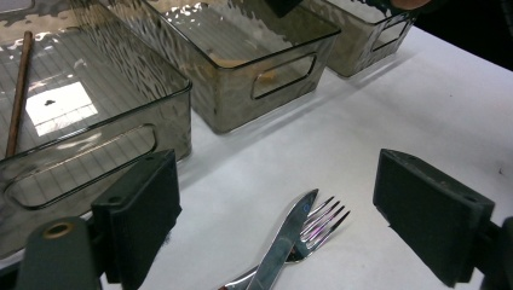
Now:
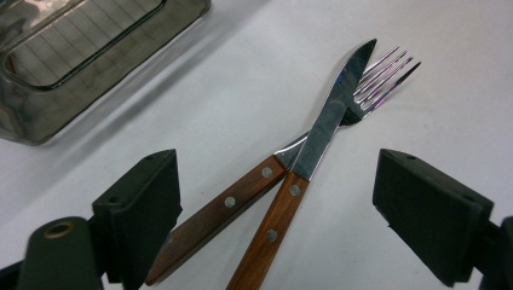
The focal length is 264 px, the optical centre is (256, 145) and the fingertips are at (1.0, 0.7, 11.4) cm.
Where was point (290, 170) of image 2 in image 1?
out of view
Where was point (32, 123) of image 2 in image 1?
[4, 238]
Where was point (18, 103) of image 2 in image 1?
[1, 221]
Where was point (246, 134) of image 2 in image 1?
[201, 264]
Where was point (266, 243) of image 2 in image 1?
out of view
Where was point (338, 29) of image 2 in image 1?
[289, 178]
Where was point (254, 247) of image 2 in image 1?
out of view
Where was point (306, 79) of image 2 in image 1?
[261, 217]
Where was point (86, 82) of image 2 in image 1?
[70, 205]
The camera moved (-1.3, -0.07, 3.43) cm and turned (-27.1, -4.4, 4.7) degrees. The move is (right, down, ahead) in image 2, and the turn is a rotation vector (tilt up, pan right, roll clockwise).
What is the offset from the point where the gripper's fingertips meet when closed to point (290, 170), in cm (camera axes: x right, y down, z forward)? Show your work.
In image 1: out of view, so can't triangulate
Estimated depth ≈ 15.4 cm
Right of the camera = (x - centre x) * depth / focal length = (290 - 256) * 15.4 / 264 = 2.0 cm
Down from the camera = (y - centre y) * depth / focal length = (170 - 145) * 15.4 / 264 = 1.5 cm
From the fingertips = (right, down, depth) - fingertips = (2.0, 1.5, 15.4) - (1.0, 0.7, 11.4) = (1.0, 0.8, 4.0) cm
Between the fingers? no
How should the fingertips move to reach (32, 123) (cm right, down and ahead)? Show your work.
In image 1: (4, 238)
Lens distortion: small
With the camera's turn undone = (4, 238) rotated by (27.1, 4.4, -4.7) degrees = (56, 125)
Shift in x = 56 - 32 = 24 px
Pixels from centre = 56 - 256 = -200 px
Depth = (focal length * move right - pixels from centre * move ahead) / shift = (264 * (-1.3) - (-200) * 3.43) / 24 = (-343.2 - (-686)) / 24 = 342.8 / 24 = 14.3 cm
Right of the camera ≈ -12.3 cm
Down from the camera ≈ -1.2 cm
From the fingertips = (right, down, depth) - fingertips = (-12.3, -1.2, 14.3) - (1.0, 0.7, 11.4) = (-13.3, -1.9, 2.9) cm
Between the fingers? no
